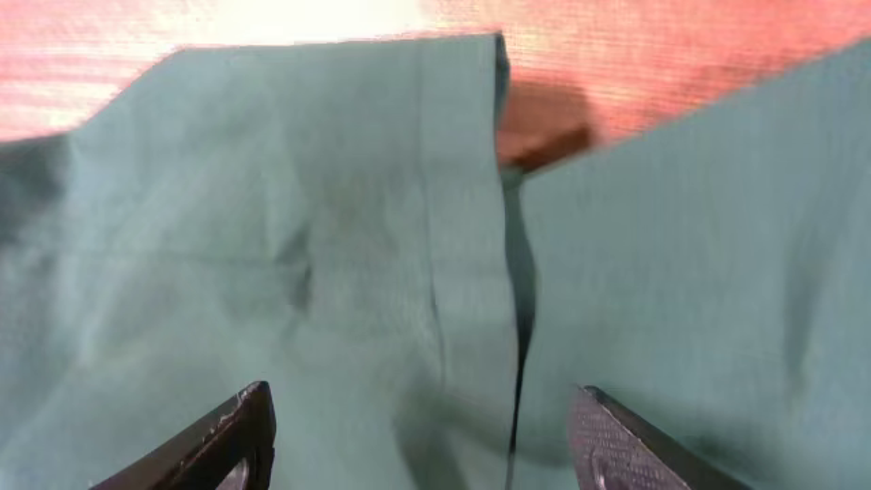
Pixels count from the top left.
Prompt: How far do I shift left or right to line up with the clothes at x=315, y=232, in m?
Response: 0.040 to the left

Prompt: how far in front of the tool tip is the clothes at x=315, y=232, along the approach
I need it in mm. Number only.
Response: 65

